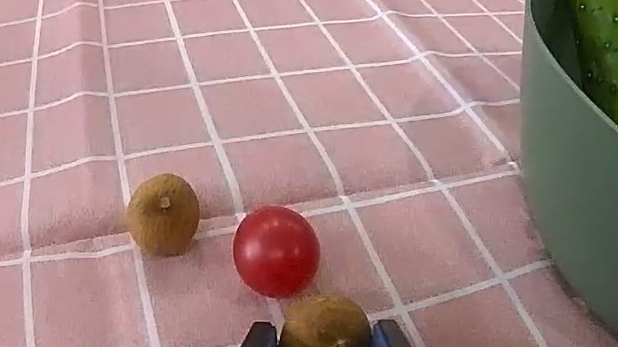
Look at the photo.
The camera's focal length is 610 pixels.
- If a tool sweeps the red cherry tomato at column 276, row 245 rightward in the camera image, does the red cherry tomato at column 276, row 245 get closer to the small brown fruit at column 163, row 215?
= no
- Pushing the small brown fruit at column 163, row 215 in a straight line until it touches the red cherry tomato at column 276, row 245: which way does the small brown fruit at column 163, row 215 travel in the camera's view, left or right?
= right
